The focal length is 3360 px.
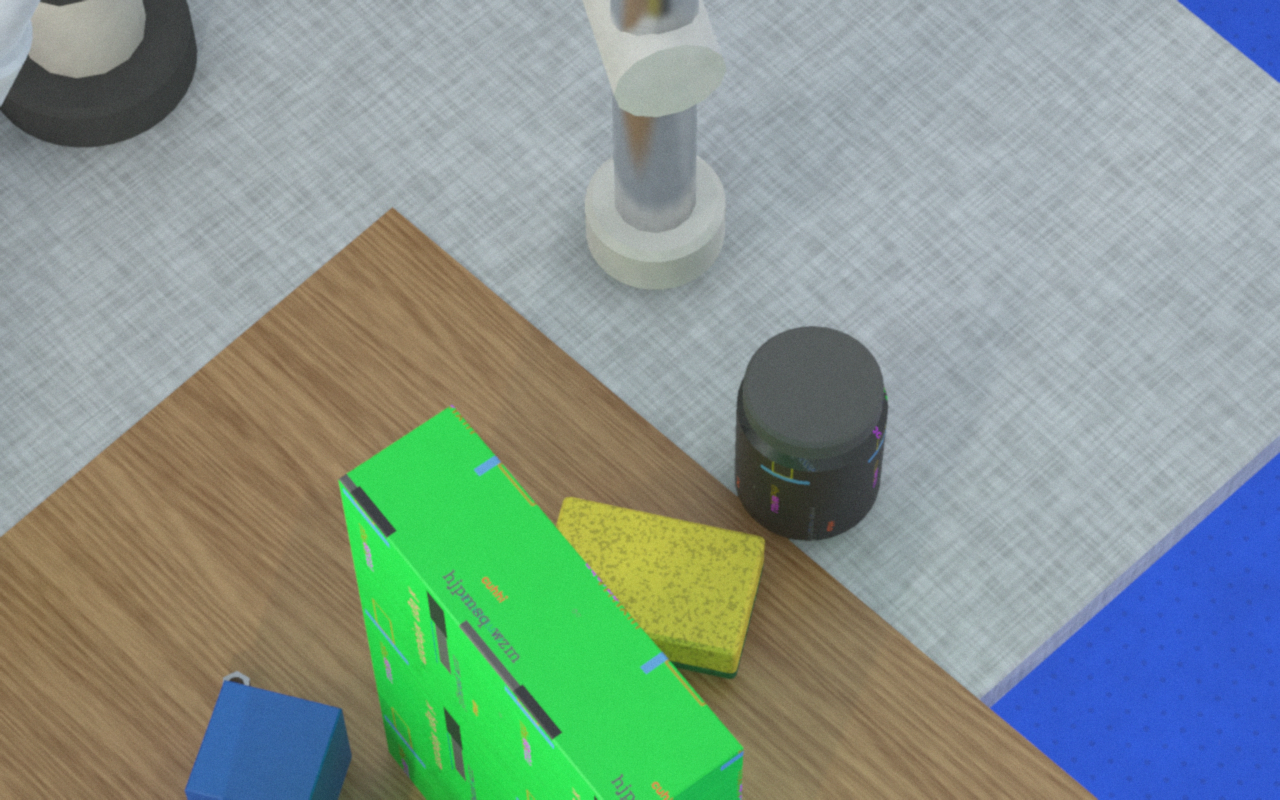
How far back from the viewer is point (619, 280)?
1747mm

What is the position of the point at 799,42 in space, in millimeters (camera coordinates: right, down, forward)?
(87, -194, 1826)

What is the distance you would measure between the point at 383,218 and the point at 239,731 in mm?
329

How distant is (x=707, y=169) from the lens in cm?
174.4

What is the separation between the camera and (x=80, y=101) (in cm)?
176.9

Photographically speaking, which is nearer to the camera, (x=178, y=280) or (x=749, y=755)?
(x=749, y=755)

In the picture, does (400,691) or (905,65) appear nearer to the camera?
(400,691)

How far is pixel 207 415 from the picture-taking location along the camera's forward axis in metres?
1.713

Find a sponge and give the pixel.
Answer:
(673,579)

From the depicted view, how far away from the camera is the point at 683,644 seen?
63.60 inches

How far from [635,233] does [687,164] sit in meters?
0.058

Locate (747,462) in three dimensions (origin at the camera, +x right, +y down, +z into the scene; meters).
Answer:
(0.052, 0.030, 1.634)

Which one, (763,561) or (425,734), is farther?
(763,561)

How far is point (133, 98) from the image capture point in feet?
5.813

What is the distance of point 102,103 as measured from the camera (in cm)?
176.8

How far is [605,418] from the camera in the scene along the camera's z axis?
67.33 inches

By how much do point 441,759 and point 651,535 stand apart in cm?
18.1

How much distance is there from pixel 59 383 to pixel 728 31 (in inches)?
16.13
